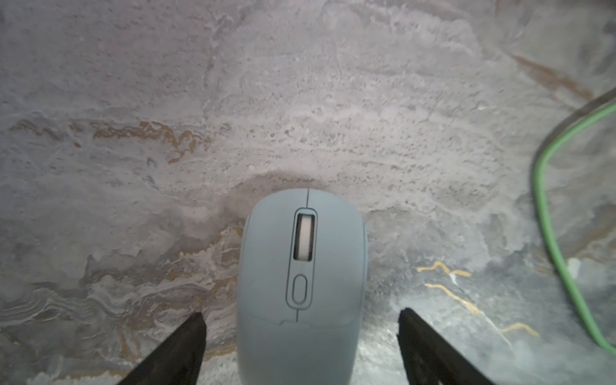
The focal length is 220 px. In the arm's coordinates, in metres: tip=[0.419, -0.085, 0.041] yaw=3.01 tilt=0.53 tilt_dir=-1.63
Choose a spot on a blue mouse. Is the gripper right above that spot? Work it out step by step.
Blue mouse: at (302, 283)
Where the gripper would land: (304, 299)
Gap right in the picture ≈ 0.001 m
Gap up in the picture ≈ 0.018 m
Picture right, in the arm's axes = (cos(yaw), sin(yaw)) = (cos(3.01), sin(3.01)) = (-0.991, 0.131)
Picture up, in the arm's axes = (-sin(yaw), cos(yaw)) = (-0.131, -0.991)
Move = gap right × picture right + gap up × picture up = 0.001 × (-0.991, 0.131) + 0.018 × (-0.131, -0.991) = (-0.003, -0.018) m
New position = tip + move = (0.419, -0.085) + (-0.003, -0.018) = (0.416, -0.103) m
Distance to move = √((-0.003)² + (-0.018)²) = 0.018 m
Lined up (within 0.02 m)? 0.018 < 0.02, so yes
